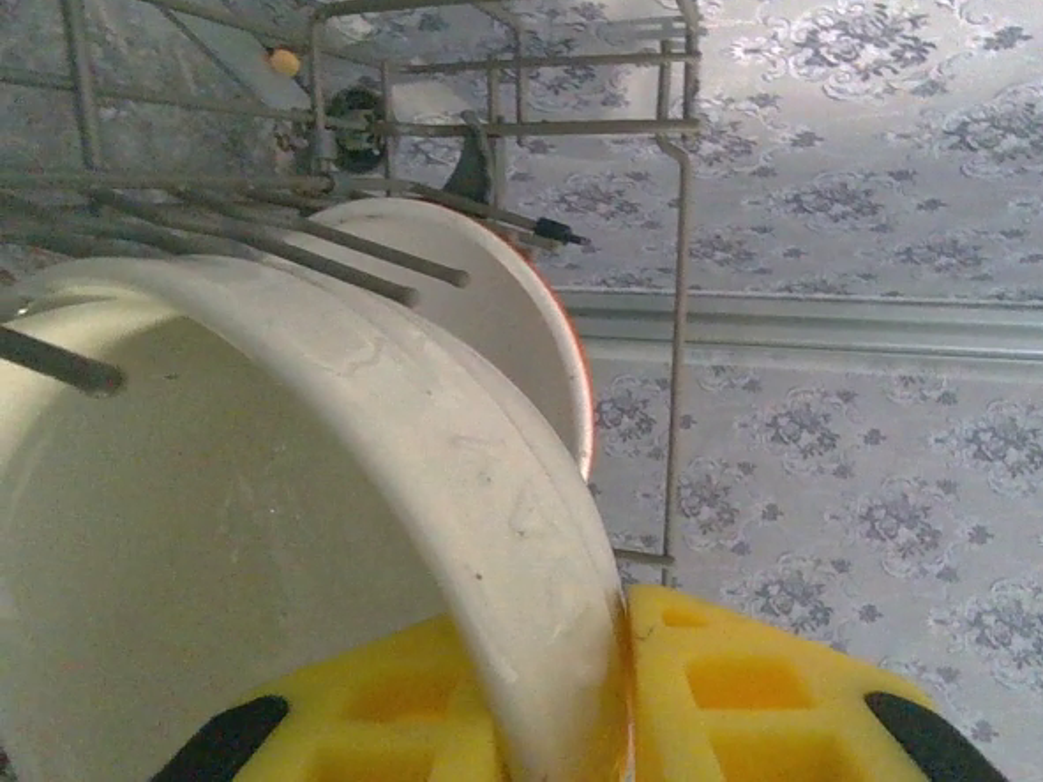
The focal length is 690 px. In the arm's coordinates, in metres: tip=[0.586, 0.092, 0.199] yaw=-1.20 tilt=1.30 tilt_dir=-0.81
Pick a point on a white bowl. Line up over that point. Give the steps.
White bowl: pixel (265, 518)
Going straight down, the gripper lands at: (119, 565)
Gap right in the picture ≈ 0.013 m
Gap up in the picture ≈ 0.007 m
Picture right, in the arm's axes = (cos(yaw), sin(yaw)) = (cos(-1.20), sin(-1.20)) = (0.362, -0.932)
Picture up, in the arm's axes = (-sin(yaw), cos(yaw)) = (0.932, 0.362)
Move = gap right × picture right + gap up × picture up = 0.013 × (0.362, -0.932) + 0.007 × (0.932, 0.362) = (0.011, -0.010) m
New position = tip + move = (0.586, 0.092) + (0.011, -0.010) = (0.597, 0.082) m
Length of the move = √(0.011² + (-0.010)²) = 0.015 m
Lined up to begin with (within 0.02 m)? 0.015 < 0.02, so yes
